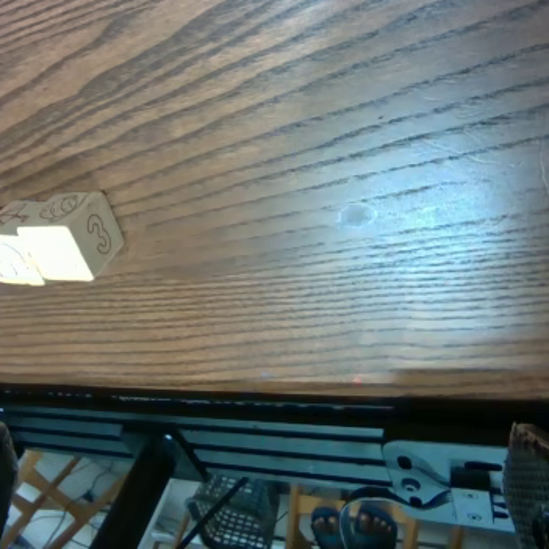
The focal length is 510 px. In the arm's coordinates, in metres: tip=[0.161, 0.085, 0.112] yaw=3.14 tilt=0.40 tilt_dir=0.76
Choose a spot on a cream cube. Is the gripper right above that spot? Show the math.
Cream cube: at (71, 235)
Going straight down, the gripper lands at: (356, 154)
Error right in the picture ≈ -0.112 m
Error up in the picture ≈ -0.041 m
Picture right, in the arm's axes = (cos(yaw), sin(yaw)) = (cos(3.14), sin(3.14)) = (-1.000, 0.002)
Picture up, in the arm's axes = (-sin(yaw), cos(yaw)) = (-0.002, -1.000)
Move = error right × picture right + error up × picture up = -0.112 × (-1.000, 0.002) + (-0.041) × (-0.002, -1.000) = (0.112, 0.041) m
Goal = tip + move = (0.161, 0.085) + (0.112, 0.041) = (0.273, 0.126) m
Length of the move = √(0.112² + 0.041²) = 0.119 m
Lined up (within 0.02 m)? 0.119 ≥ 0.02, so no
